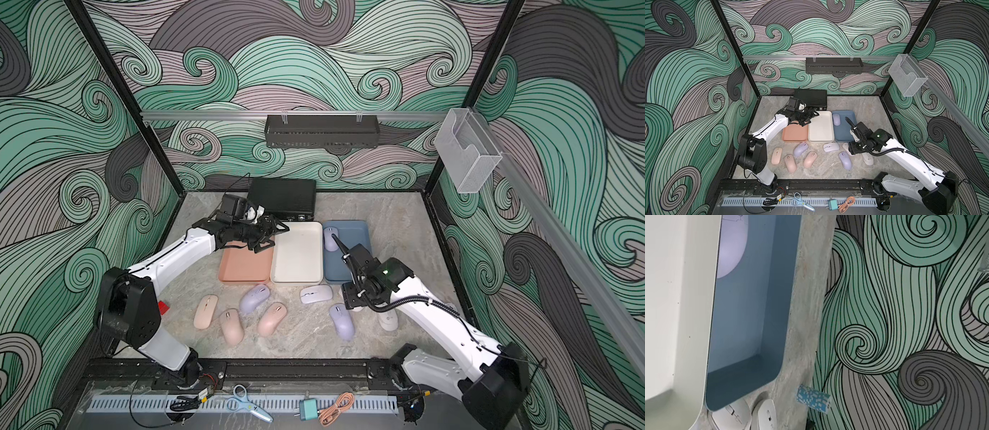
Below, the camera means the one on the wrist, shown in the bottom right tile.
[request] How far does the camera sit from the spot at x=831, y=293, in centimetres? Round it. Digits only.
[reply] 77
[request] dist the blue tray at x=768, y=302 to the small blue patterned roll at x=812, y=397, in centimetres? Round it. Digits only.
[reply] 29
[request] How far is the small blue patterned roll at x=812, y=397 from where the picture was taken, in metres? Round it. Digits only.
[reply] 0.66
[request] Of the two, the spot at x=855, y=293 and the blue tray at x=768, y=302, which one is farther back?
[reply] spot at x=855, y=293
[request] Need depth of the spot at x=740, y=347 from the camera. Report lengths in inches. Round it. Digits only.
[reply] 16
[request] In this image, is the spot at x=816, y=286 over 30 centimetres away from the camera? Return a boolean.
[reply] True
